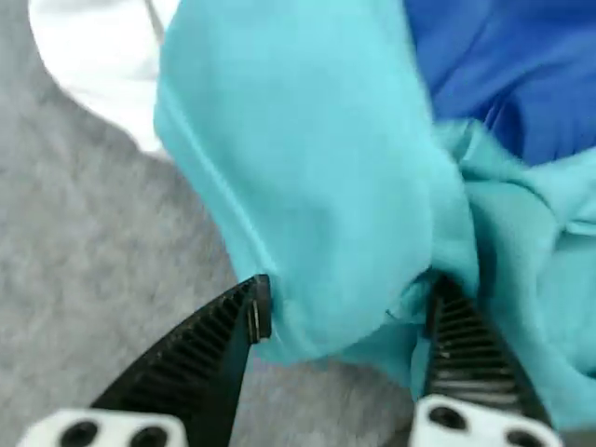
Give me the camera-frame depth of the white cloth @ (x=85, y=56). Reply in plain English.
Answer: From the lens, the white cloth @ (x=85, y=56) is about 13.7 cm away.
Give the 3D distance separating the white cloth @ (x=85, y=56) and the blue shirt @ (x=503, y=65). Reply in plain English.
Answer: The real-world distance between the white cloth @ (x=85, y=56) and the blue shirt @ (x=503, y=65) is approximately 13.6 cm.
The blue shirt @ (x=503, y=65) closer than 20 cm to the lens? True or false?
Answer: True.
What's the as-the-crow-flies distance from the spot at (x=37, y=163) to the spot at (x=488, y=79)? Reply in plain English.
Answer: The estimated distance from the spot at (x=488, y=79) to the spot at (x=37, y=163) is 17.0 cm.
